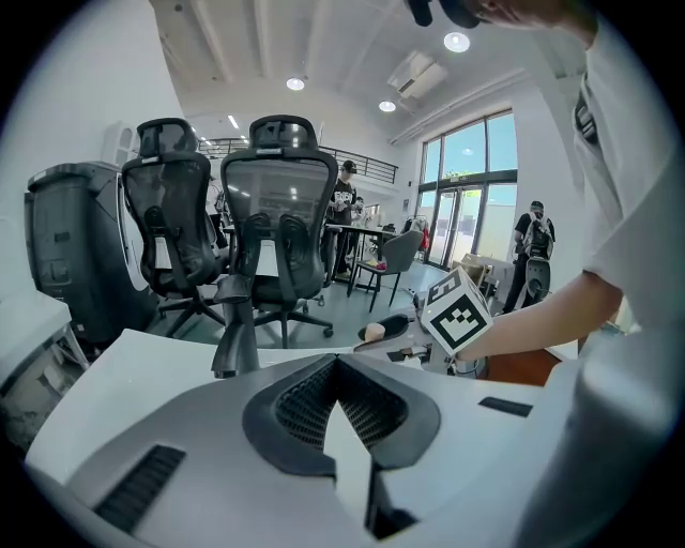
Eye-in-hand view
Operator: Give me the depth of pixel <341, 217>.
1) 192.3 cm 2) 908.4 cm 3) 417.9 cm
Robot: 1
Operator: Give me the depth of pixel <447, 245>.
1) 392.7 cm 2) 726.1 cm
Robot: 1
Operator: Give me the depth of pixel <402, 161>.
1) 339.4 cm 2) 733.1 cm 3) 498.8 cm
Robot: 3
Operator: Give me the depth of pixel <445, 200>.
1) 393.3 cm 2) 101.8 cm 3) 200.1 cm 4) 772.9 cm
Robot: 1
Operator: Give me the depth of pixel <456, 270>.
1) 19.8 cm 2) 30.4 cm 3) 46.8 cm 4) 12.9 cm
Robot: 1
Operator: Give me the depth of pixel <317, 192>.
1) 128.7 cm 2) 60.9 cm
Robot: 2
